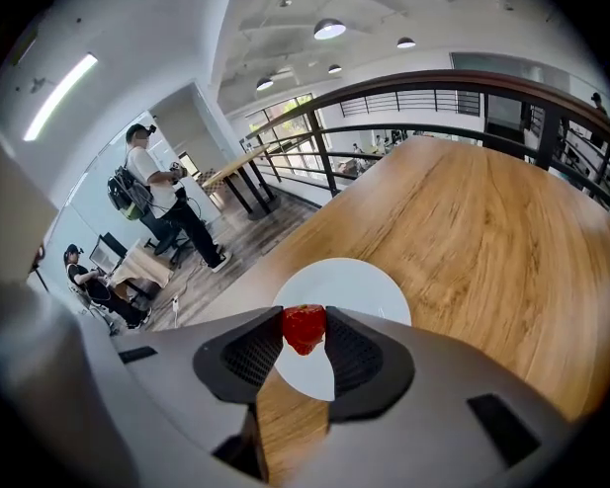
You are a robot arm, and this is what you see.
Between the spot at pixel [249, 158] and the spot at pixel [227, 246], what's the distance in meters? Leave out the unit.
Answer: 1.02
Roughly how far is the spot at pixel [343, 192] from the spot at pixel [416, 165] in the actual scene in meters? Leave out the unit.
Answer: 0.19
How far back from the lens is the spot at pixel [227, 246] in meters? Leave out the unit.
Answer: 1.67
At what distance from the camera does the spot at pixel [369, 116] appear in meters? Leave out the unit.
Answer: 3.30
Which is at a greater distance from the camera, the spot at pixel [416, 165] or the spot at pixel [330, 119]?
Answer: spot at pixel [330, 119]
